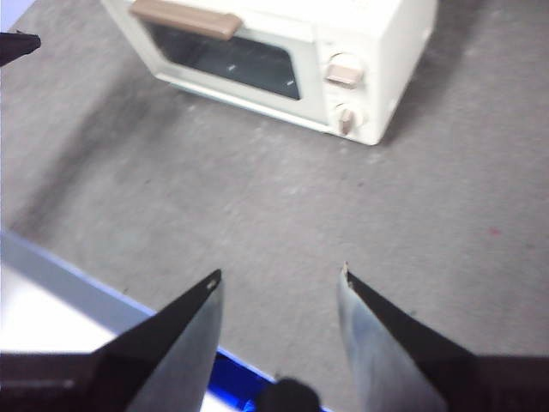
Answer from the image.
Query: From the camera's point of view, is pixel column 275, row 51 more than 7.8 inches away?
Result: yes
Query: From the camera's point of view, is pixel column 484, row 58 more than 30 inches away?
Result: no
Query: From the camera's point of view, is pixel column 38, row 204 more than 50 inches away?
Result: no
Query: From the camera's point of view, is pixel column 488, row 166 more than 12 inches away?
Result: yes
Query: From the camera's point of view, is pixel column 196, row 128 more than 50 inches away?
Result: no
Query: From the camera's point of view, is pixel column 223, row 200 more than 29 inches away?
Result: no
